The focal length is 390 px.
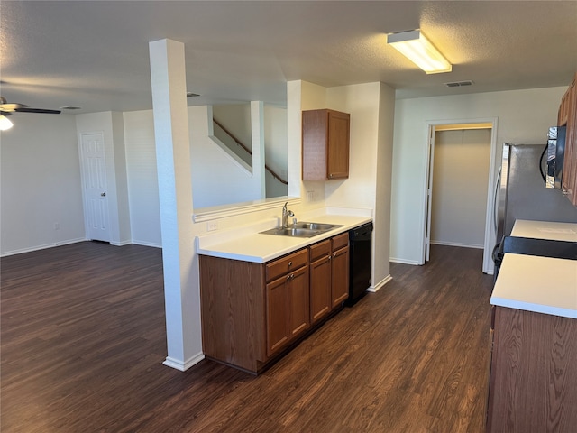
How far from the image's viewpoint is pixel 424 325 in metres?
3.60

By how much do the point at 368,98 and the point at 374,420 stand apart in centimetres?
319

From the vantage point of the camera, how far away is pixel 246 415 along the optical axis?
2.35m

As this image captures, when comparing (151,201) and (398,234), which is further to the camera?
(151,201)

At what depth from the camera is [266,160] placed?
717cm

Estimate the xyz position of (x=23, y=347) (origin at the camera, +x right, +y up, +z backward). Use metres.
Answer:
(-2.20, -1.09, -3.22)

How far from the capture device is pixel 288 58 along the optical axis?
3.09 meters

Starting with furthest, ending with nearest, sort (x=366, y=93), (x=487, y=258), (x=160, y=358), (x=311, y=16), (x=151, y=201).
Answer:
(x=151, y=201), (x=487, y=258), (x=366, y=93), (x=160, y=358), (x=311, y=16)

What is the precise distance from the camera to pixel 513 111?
15.4ft

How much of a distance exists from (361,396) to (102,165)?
618 cm

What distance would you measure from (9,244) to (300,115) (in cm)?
532

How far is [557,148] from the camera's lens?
238cm

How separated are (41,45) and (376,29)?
2.27 m

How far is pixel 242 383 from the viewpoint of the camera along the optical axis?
8.81ft

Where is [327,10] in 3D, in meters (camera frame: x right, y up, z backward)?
(0.21, 1.11, -2.09)

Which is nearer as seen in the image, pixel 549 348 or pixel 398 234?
pixel 549 348

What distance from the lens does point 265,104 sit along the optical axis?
5766 mm

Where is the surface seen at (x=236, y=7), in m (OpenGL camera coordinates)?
(-0.27, 1.10, -2.05)

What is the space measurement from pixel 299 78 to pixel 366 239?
1820 mm

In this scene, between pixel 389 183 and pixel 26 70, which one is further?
pixel 389 183

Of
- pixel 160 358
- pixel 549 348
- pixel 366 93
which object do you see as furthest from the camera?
pixel 366 93

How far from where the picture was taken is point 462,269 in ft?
17.5

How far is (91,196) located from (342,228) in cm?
543
